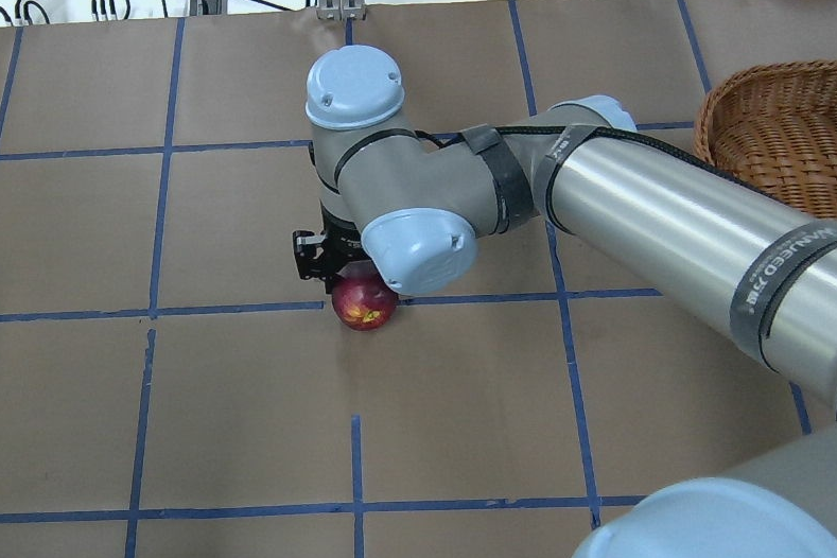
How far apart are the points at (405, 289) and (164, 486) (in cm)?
39.9
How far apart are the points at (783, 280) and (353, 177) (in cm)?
30.3
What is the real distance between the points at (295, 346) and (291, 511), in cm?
18.9
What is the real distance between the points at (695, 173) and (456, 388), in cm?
43.6
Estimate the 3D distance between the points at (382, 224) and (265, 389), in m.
0.360
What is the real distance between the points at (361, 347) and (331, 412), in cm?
8.5
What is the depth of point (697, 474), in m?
0.779
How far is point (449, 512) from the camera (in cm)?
77.5
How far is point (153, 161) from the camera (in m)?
0.986
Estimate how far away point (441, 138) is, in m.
0.980
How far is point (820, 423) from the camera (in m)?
0.798
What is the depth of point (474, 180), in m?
0.540
